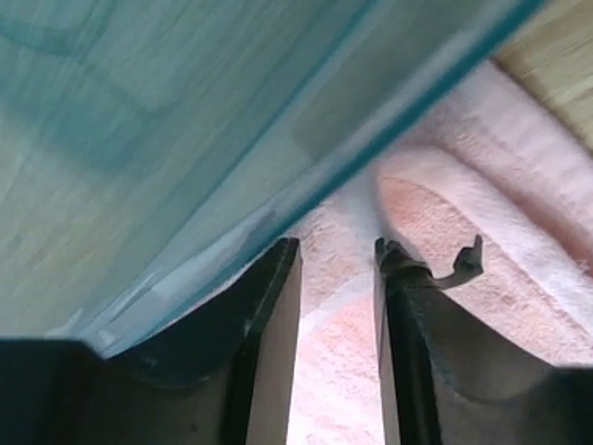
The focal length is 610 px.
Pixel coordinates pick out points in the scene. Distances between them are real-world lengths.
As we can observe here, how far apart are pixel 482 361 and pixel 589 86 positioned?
0.094 metres

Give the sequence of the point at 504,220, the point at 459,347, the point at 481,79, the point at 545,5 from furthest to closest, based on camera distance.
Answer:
the point at 504,220 → the point at 481,79 → the point at 545,5 → the point at 459,347

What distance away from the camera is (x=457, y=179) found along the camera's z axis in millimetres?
176

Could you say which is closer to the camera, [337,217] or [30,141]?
[337,217]

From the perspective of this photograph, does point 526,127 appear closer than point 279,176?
Yes

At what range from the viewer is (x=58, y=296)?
44.2 centimetres

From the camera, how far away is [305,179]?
21.4 centimetres

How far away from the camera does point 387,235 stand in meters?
0.203

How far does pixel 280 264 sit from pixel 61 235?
0.895 ft

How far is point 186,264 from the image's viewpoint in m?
0.308

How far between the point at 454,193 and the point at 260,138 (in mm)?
72

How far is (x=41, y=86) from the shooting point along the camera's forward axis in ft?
0.853

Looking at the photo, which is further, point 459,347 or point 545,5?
point 545,5

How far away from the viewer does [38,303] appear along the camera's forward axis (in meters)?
0.475

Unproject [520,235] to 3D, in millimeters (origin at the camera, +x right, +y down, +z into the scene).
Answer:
(67, 4, 178)

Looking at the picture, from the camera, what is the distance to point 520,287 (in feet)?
0.620

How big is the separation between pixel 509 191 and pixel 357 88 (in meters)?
0.054

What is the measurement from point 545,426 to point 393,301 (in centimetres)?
7.0

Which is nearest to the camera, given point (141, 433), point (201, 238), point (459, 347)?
point (141, 433)

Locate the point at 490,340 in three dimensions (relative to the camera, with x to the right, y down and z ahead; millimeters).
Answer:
(27, 16, 83)

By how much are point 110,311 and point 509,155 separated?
310 mm

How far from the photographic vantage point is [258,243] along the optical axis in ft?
0.848

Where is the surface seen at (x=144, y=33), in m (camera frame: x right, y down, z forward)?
(-0.050, -0.063, 0.204)
